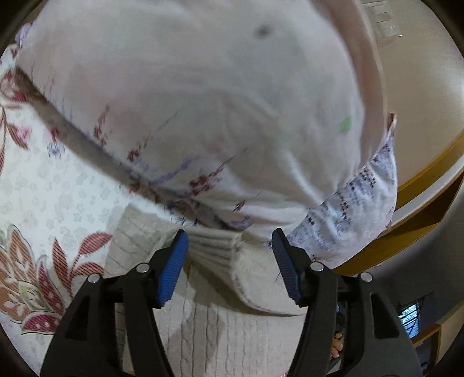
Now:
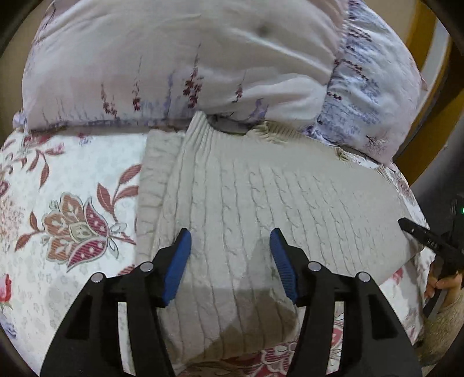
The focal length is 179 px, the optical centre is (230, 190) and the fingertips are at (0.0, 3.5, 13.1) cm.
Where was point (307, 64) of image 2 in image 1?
[312, 200]
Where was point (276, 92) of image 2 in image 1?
[270, 218]
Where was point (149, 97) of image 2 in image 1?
[151, 161]
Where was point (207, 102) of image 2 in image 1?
[204, 200]
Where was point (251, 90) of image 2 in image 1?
[251, 208]
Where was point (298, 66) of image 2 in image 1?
[303, 200]
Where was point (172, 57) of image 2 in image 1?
[207, 140]
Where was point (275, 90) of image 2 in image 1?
[270, 216]
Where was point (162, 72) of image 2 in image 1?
[185, 149]
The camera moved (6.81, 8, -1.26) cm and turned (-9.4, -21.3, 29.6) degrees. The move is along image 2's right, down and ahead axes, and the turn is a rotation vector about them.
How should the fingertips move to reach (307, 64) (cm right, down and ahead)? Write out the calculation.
Match in image 1: (312, 200)
Lens distortion: too large to triangulate
Depth: about 19.6 cm
Right of the camera: about 11.2 cm
Down from the camera: about -18.4 cm
Offset = (right, down, depth) - fingertips = (11.2, -18.4, 19.6) - (0.0, 3.5, 13.1) = (11.2, -21.9, 6.5) cm
Between the fingers? no
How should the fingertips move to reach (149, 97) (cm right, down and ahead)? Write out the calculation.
Match in image 1: (151, 161)
Lens distortion: too large to triangulate
Depth: about 16.9 cm
Right of the camera: about -9.2 cm
Down from the camera: about -10.5 cm
Offset = (right, down, depth) - fingertips = (-9.2, -10.5, 16.9) - (0.0, 3.5, 13.1) = (-9.2, -14.0, 3.8) cm
Between the fingers? no
